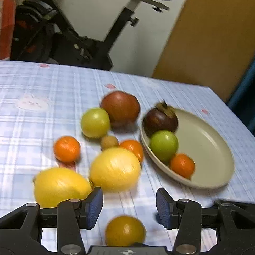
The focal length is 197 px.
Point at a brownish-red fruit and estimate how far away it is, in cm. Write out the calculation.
Position in the image: (120, 109)
Edge pixels: (112, 91), (131, 125)
Size in the image = sqrt((131 - 112)^2 + (125 - 91)^2) = 39 px
Actual size ≈ 6.6 cm
Distance = focal length * actual size / size in the image = 197 * 6.6 / 39 = 33.3 cm
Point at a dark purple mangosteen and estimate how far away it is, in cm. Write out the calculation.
Position in the image: (160, 122)
Edge pixels: (142, 122), (176, 115)
Size in the image = sqrt((176 - 142)^2 + (122 - 115)^2) = 35 px
Actual size ≈ 6.1 cm
Distance = focal length * actual size / size in the image = 197 * 6.1 / 35 = 34.3 cm
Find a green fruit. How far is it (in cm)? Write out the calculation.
Position in the image: (164, 144)
Edge pixels: (151, 136), (176, 153)
Size in the image = sqrt((176 - 151)^2 + (153 - 136)^2) = 30 px
Actual size ≈ 4.6 cm
Distance = focal length * actual size / size in the image = 197 * 4.6 / 30 = 30.2 cm
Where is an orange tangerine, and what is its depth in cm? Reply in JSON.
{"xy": [182, 165], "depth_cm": 28.2}
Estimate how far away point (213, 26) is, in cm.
55.7
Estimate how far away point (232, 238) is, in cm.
6.1
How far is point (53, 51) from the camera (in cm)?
109.3
